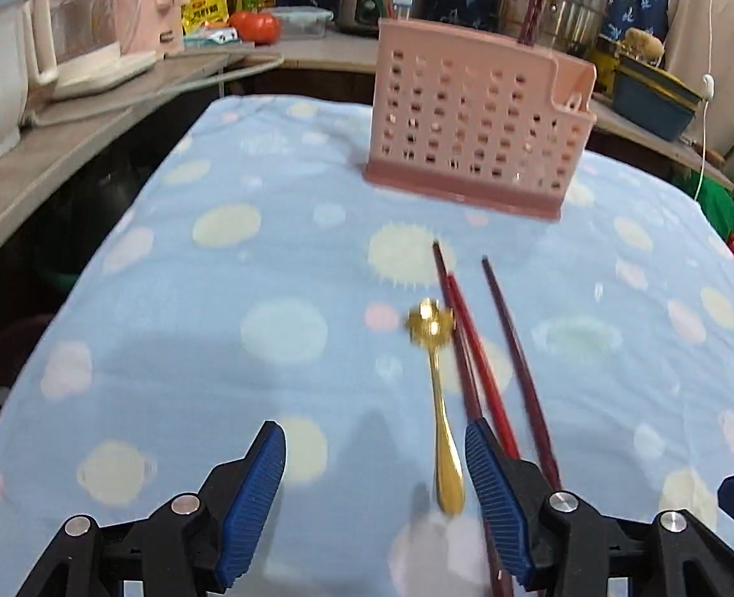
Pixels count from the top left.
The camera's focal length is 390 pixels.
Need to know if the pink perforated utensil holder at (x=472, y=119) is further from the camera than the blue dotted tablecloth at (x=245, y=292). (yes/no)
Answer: Yes.
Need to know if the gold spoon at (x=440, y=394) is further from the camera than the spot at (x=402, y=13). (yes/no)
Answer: No.
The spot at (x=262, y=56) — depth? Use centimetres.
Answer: Depth: 60.4 centimetres.
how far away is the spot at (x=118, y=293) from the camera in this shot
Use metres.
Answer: It's about 0.228 metres away.
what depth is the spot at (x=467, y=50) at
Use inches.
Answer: Around 9.6 inches.
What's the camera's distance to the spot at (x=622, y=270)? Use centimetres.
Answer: 29.0 centimetres from the camera.
